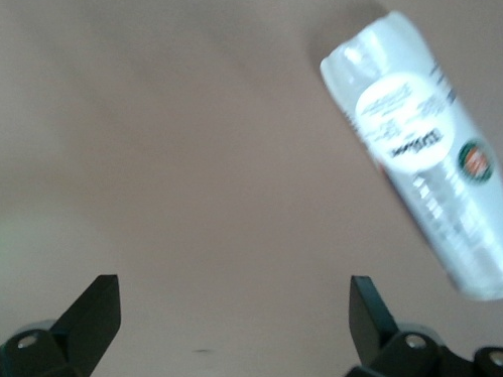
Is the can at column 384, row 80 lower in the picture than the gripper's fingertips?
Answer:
no
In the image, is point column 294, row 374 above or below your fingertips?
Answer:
below
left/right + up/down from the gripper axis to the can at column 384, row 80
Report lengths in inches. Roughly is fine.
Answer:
right by 4 in, up by 4 in
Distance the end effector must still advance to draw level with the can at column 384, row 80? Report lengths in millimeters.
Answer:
about 105 mm
